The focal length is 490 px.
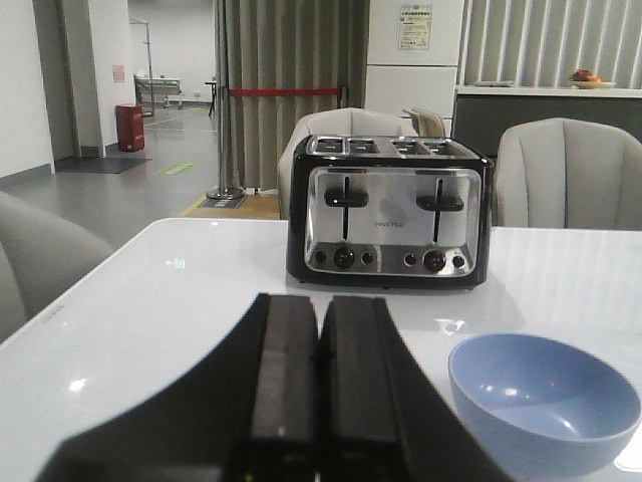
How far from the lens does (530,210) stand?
4.497ft

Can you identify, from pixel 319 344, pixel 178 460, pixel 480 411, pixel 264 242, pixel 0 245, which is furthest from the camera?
pixel 264 242

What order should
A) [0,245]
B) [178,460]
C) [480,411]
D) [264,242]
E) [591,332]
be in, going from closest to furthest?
[178,460] < [480,411] < [591,332] < [0,245] < [264,242]

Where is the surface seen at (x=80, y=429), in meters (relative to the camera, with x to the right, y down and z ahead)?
(-0.188, 0.164, 0.386)

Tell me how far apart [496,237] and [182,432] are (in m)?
0.872

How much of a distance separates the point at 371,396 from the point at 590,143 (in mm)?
1532

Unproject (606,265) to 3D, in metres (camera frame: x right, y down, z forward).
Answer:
(0.437, 0.072, 0.762)

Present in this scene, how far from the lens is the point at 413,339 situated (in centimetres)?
53.1

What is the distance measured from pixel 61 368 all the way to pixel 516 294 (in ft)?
1.753

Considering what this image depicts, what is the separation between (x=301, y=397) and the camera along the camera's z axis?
0.270 ft

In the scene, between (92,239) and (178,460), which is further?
(92,239)

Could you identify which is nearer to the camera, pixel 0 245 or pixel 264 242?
pixel 0 245

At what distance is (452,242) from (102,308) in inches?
17.02

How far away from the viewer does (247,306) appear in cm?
59.5

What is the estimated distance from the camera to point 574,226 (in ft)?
4.539

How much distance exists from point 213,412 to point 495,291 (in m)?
0.637

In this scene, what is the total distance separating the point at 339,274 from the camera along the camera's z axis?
62.9 cm

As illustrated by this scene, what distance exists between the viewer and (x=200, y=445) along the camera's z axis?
0.069m

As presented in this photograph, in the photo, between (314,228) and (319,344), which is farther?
(314,228)

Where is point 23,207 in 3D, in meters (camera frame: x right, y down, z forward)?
(-0.419, -0.016, 0.697)

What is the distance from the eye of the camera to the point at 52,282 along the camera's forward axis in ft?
2.225

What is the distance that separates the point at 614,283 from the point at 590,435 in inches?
15.24

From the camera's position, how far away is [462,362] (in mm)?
415
